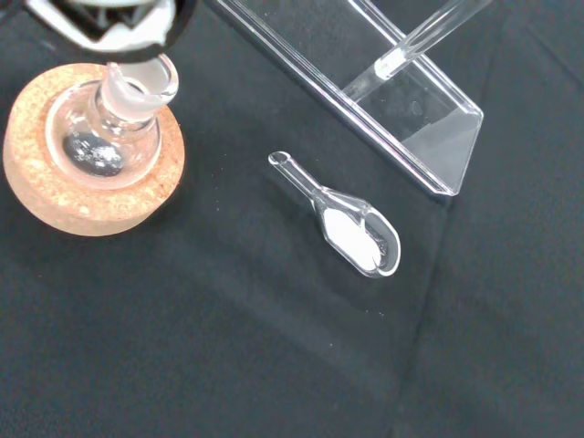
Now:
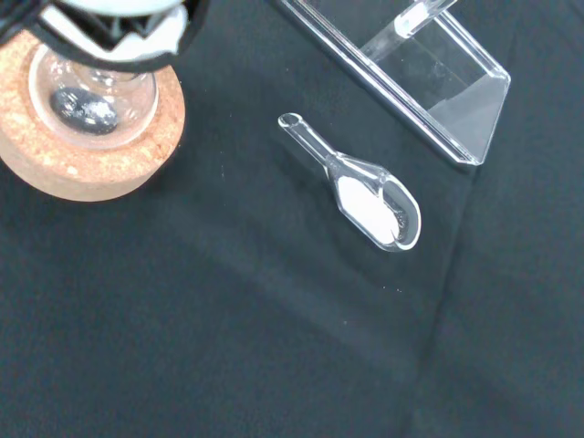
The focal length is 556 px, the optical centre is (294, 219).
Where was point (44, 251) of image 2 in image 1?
[56, 282]
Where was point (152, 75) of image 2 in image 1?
[156, 122]
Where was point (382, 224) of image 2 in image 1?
[365, 252]
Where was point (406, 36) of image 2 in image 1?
[385, 77]
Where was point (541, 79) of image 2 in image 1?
[512, 114]
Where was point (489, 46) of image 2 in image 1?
[463, 85]
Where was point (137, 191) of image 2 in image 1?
[140, 225]
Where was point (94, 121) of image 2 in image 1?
[103, 164]
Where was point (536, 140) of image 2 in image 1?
[507, 171]
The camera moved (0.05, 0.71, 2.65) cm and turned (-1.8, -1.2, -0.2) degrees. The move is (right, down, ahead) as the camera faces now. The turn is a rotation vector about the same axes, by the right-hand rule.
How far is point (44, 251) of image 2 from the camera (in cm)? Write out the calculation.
Match in image 1: (56, 282)
Lens distortion: small
With the camera's turn undone = (56, 282) rotated by (1.8, 1.2, 0.2) degrees = (70, 263)
Parallax in x = 70 - 44 = 26 px
Pixels from centre = 70 - 294 = -224 px
Depth = (focal length * move right - pixels from centre * move ahead) / parallax = (556 * 0.05 - (-224) * 2.65) / 26 = (27.8 - (-593.6)) / 26 = 621.4 / 26 = 23.9 cm
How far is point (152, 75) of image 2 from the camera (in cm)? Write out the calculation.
Match in image 1: (156, 122)
Lens distortion: small
With the camera's turn undone = (156, 122) rotated by (1.8, 1.2, 0.2) degrees = (168, 104)
Parallax in y = 104 - 75 = 29 px
Pixels from centre = 104 - 219 = -115 px
Depth = (focal length * move down - pixels from centre * move ahead) / parallax = (556 * 0.71 - (-115) * 2.65) / 29 = (394.76 - (-304.75)) / 29 = 699.51 / 29 = 24.1 cm
